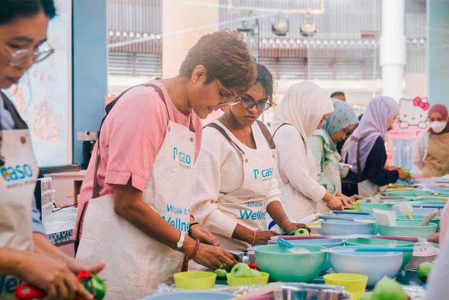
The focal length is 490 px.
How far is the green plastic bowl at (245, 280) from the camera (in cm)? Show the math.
Endpoints: (226, 279), (269, 278)
True size: about 11.0 cm
Size in the image = sqrt((269 - 226)^2 + (279 - 278)^2) = 43 px
Depth = focal length * true size / size in the image = 490 * 11.0 / 43 = 125.3 cm
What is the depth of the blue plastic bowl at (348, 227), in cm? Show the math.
Endpoints: (320, 227), (377, 227)
True size: about 22.3 cm
Size in the image = 377 - 320 = 57 px
Depth = focal length * true size / size in the image = 490 * 22.3 / 57 = 191.7 cm
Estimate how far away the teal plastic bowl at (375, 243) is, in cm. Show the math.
Endpoints: (344, 244), (412, 252)
True size: about 22.9 cm
Size in the image = sqrt((412 - 344)^2 + (252 - 244)^2) = 68 px
Depth = focal length * true size / size in the image = 490 * 22.9 / 68 = 165.0 cm
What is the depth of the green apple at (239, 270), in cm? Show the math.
Endpoints: (229, 272), (252, 272)
True size: about 5.9 cm
Size in the image = 252 - 229 = 23 px
Depth = focal length * true size / size in the image = 490 * 5.9 / 23 = 125.7 cm
